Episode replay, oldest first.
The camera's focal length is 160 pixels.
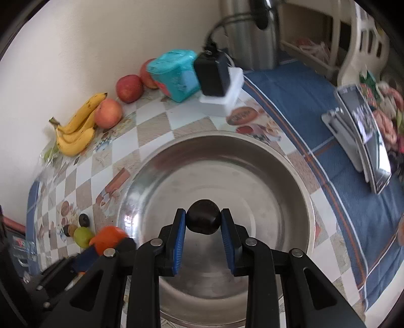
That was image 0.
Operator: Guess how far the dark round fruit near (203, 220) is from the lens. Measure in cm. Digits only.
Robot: 11.4
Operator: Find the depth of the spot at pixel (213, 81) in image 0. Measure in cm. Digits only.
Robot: 19.0
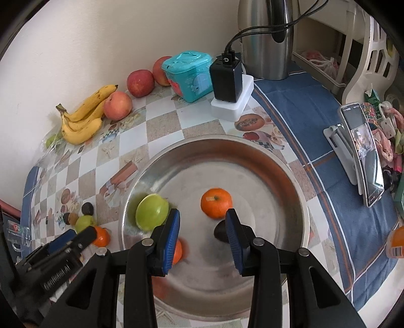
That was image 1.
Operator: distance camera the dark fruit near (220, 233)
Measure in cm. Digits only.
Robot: 16.5
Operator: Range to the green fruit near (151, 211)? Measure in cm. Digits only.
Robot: 17.8
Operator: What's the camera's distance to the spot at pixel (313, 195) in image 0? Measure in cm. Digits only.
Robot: 15.3
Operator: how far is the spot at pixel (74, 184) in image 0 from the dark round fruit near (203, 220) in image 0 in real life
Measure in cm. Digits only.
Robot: 35.2
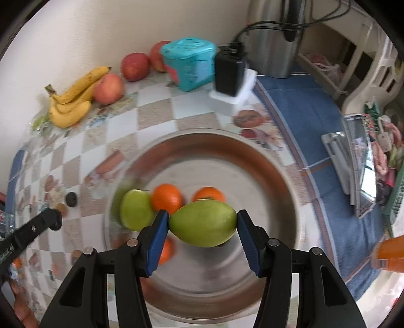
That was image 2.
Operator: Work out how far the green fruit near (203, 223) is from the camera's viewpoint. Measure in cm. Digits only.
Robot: 9.7
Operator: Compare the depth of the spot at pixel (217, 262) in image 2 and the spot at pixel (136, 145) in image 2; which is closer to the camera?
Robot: spot at pixel (217, 262) in image 2
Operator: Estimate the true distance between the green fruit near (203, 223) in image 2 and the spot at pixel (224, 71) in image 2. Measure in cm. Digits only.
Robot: 18.5
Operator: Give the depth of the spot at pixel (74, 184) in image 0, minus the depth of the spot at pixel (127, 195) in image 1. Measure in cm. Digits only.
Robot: 8.5
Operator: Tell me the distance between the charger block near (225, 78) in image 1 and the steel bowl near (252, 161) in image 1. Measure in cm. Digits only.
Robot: 12.3
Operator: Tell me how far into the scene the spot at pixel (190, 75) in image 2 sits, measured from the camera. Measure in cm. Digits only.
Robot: 22.7
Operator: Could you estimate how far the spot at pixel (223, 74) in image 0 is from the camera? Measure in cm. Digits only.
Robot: 18.2
